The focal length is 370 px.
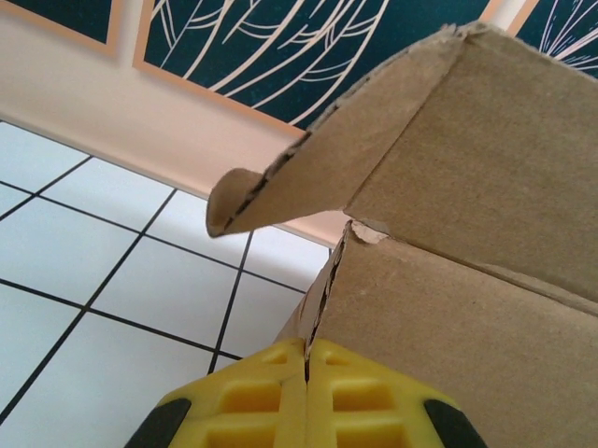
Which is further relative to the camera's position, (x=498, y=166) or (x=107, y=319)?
(x=107, y=319)

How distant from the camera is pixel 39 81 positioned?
0.42 m

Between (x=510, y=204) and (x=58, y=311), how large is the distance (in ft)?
0.93

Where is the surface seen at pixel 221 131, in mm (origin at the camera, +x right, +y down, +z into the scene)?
(-89, -113, 437)

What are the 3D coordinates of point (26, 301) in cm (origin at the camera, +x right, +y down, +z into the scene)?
(-18.6, 5.2, 25.2)

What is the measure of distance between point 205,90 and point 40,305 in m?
0.27

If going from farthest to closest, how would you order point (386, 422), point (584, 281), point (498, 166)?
point (584, 281)
point (498, 166)
point (386, 422)

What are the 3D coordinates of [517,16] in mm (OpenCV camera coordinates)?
(219, -209, 364)

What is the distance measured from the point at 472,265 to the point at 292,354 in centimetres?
5.6

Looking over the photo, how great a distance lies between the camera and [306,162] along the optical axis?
76 mm

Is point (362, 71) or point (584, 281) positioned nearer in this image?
point (584, 281)

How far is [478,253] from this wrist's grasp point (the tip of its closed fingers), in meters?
0.06

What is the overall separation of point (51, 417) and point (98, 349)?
0.05 m

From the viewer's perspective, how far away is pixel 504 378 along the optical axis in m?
0.12

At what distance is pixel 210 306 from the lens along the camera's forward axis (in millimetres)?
314

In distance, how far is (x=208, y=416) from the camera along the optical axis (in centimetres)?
6.0

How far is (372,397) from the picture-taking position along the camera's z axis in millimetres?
72

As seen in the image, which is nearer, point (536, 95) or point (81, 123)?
point (536, 95)

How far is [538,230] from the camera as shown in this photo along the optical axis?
3.69 inches

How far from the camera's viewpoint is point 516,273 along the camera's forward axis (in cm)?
10.2

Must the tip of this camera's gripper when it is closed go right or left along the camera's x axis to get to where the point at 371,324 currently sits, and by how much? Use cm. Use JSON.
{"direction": "right", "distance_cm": 2.0}

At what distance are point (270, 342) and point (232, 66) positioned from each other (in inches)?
11.45

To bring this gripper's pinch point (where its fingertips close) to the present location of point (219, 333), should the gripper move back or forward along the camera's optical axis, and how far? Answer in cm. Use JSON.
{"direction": "forward", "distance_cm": 20.2}

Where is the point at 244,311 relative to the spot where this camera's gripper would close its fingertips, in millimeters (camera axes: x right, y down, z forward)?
(-48, 41, 232)

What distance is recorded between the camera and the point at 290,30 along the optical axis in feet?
1.25

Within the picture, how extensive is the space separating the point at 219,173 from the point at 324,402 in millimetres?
423

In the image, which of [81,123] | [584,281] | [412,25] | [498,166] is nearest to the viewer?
[498,166]
